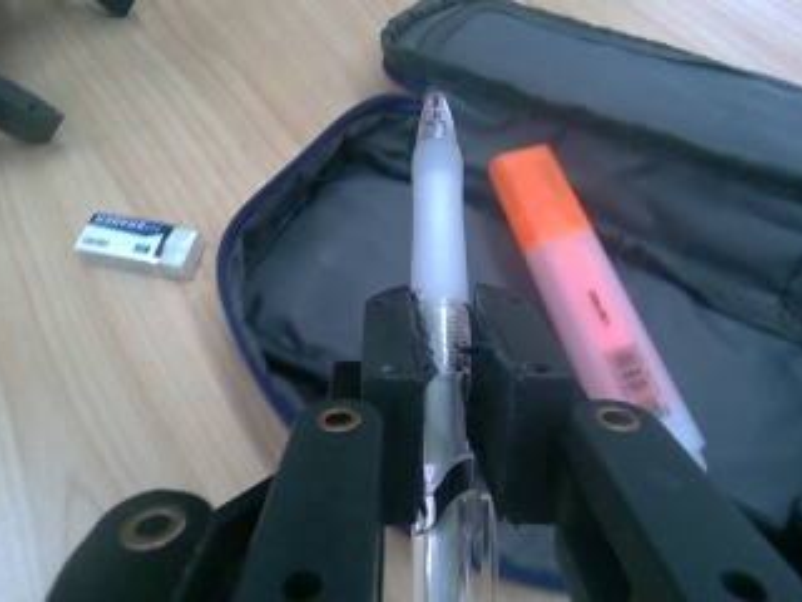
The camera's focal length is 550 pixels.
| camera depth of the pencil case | 18.8 cm |
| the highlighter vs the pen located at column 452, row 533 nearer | The pen |
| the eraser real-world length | 4.5 cm |
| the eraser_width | 1.9 cm |
